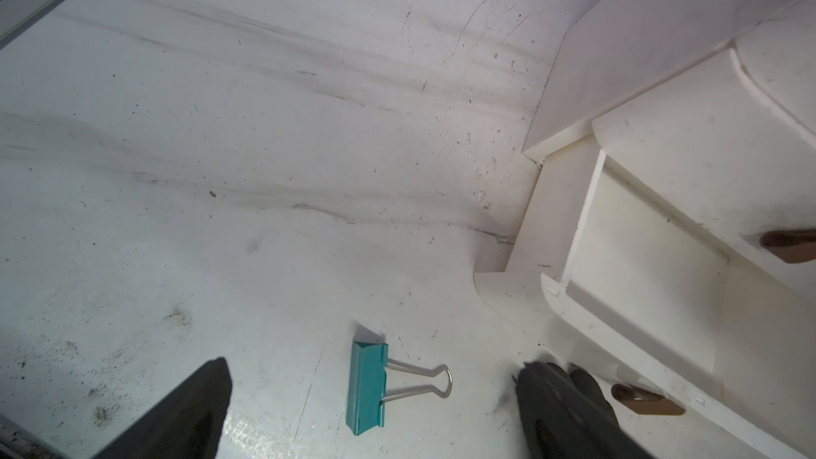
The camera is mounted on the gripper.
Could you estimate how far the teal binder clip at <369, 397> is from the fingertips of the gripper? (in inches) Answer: I estimate 5.3 inches.
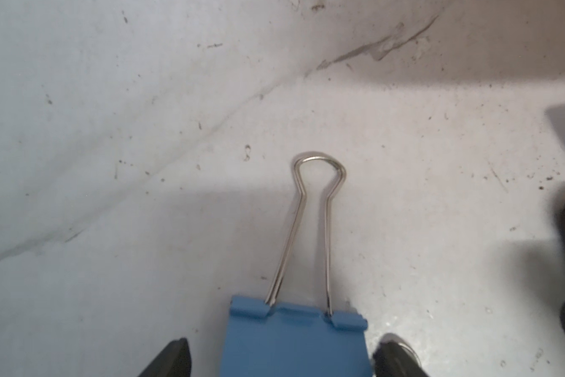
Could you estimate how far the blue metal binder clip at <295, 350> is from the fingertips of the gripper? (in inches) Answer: I estimate 0.1 inches.
